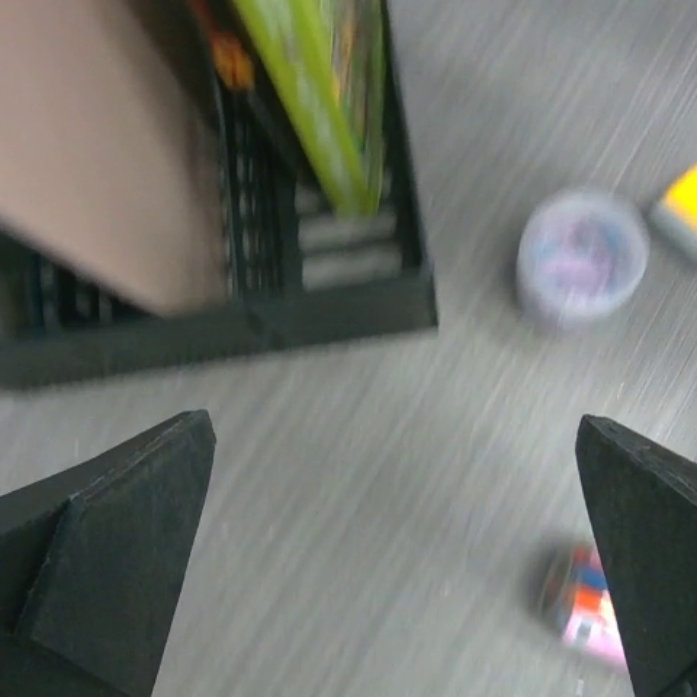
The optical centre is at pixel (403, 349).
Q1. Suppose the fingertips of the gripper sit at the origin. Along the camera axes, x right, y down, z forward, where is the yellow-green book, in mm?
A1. [-29, -132, 77]

